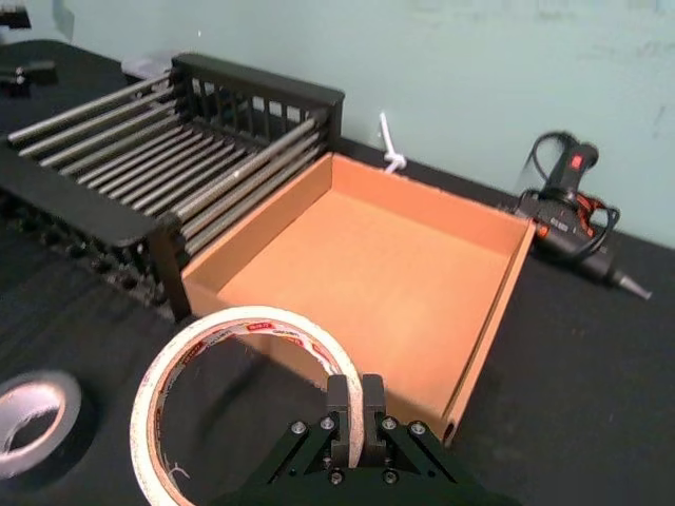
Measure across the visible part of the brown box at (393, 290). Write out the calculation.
True size ~ 20.1 cm
Endpoints: (236, 225), (495, 333)
Size in pixels = sqrt((495 - 236)**2 + (333 - 225)**2) = 281 px
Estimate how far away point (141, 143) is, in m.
0.46
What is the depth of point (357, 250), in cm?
36.4
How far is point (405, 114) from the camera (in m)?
0.46
